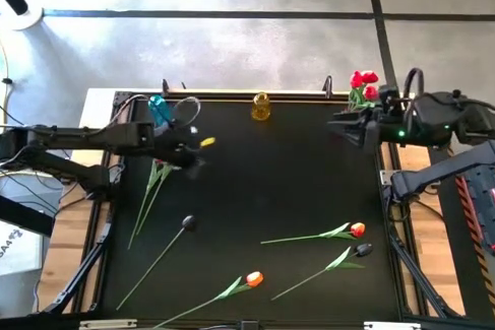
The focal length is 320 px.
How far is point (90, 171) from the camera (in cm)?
89.6
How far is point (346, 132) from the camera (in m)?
0.624
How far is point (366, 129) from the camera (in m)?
0.552
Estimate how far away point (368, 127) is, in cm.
55.2
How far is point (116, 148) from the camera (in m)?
0.729
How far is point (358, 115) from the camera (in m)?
0.670
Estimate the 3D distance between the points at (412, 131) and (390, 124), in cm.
3.8
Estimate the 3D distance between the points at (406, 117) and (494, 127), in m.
0.144
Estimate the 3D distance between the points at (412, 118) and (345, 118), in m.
0.130
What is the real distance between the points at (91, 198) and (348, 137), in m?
0.741
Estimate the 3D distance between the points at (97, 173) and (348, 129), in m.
0.677
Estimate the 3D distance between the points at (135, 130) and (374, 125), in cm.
51.3
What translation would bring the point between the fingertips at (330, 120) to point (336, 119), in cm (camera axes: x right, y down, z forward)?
1.8, -0.4, 1.9
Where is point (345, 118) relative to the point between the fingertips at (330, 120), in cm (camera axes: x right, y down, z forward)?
3.3, -0.5, 1.3
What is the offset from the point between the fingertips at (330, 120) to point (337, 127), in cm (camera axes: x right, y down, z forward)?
0.4, 1.7, -3.6
